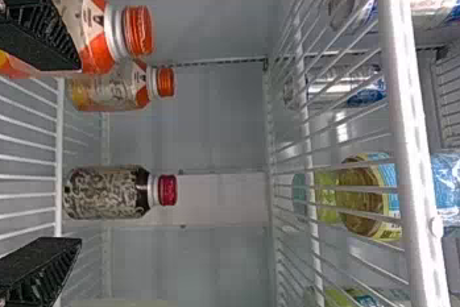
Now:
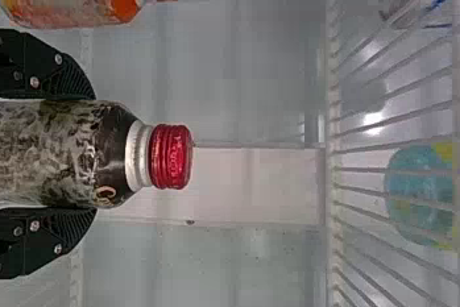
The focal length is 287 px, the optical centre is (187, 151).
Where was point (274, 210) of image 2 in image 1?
[239, 213]
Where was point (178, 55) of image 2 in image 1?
[169, 112]
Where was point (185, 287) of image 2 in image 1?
[182, 272]
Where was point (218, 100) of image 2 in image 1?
[198, 142]
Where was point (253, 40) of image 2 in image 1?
[219, 101]
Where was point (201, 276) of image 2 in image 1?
[192, 262]
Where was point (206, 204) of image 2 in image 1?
[193, 213]
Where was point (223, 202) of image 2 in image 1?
[205, 210]
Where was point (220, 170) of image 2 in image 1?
[202, 189]
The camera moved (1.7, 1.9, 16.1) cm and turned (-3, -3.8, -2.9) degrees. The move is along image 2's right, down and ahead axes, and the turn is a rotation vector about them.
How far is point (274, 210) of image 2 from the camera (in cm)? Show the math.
In image 1: (239, 213)
Lens distortion: small
Corrected for the turn = (239, 213) rotated by (3, 3.8, 2.9) degrees = (255, 201)
Shift in x = 255 - 274 = -19 px
Pixels from centre = 255 - 187 = 68 px
Depth = (focal length · move right - pixels from centre · move ahead) / shift = (287 · 1.7 - 68 · 16.1) / (-19) = (487.9 - 1094.8) / (-19) = -606.9 / (-19) = 31.9 cm
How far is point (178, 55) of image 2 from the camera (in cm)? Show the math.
In image 1: (169, 112)
Lens distortion: small
Corrected for the turn = (169, 112) rotated by (3, 3.8, 2.9) degrees = (190, 96)
Shift in y = 96 - 55 = 41 px
Pixels from centre = 96 - 151 = -55 px
Depth = (focal length · move down - pixels from centre · move ahead) / shift = (287 · 1.9 - (-55) · 16.1) / 41 = (545.3 - (-885.5)) / 41 = 1430.8 / 41 = 34.9 cm
